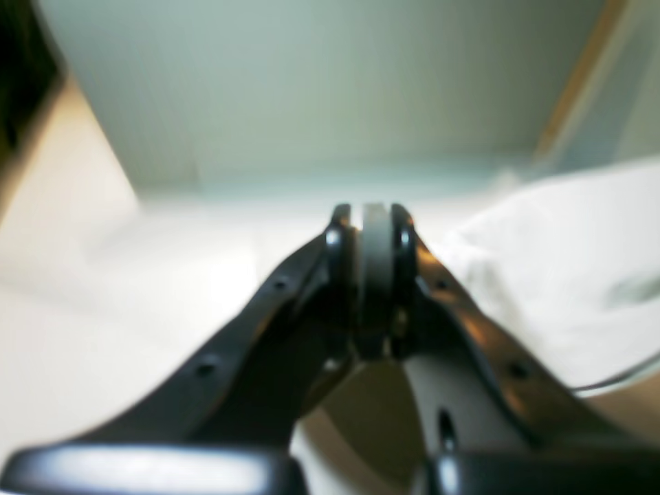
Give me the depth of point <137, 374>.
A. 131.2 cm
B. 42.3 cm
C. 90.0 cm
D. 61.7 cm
B
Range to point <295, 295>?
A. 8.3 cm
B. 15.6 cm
A
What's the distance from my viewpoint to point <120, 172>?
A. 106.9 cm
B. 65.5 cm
B
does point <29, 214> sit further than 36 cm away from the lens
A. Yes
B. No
A
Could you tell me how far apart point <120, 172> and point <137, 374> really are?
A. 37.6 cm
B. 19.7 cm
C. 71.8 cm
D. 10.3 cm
A
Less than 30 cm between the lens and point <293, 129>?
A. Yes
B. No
B
